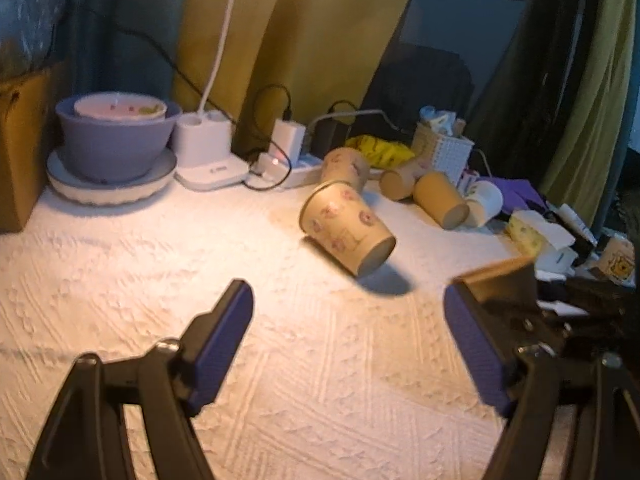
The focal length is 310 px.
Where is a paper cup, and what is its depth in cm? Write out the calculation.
Location: (335, 215)
Opposite edges: (311, 194), (385, 259)
Size in the image = sqrt((385 - 311)^2 + (259 - 194)^2) = 98 px
Real size: about 9.8 cm
Depth = focal length * real size / size in the image = 310 * 9.8 / 98 = 31.0 cm
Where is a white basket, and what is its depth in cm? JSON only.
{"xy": [447, 154], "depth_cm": 58.7}
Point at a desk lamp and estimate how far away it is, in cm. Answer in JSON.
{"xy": [201, 140], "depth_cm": 37.1}
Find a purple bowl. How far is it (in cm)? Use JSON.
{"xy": [105, 152], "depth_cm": 24.5}
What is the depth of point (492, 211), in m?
0.49
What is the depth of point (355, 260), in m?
0.28
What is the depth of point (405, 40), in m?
0.64
